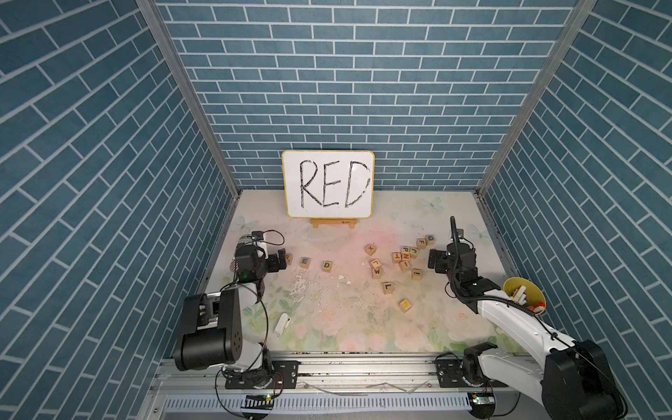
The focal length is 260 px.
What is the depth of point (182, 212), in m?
0.868
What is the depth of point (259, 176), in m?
1.212
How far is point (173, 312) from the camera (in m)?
0.826
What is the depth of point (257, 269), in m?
0.782
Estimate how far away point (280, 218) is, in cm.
112.2
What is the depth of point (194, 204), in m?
0.941
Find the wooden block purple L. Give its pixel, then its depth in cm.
(388, 287), 90.1 cm
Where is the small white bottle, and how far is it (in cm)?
(284, 319), 81.8 cm
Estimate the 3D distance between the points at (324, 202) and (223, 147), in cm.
48.8
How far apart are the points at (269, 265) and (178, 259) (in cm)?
30.6
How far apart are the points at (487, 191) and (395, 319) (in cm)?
78.8
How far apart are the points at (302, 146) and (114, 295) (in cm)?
75.6
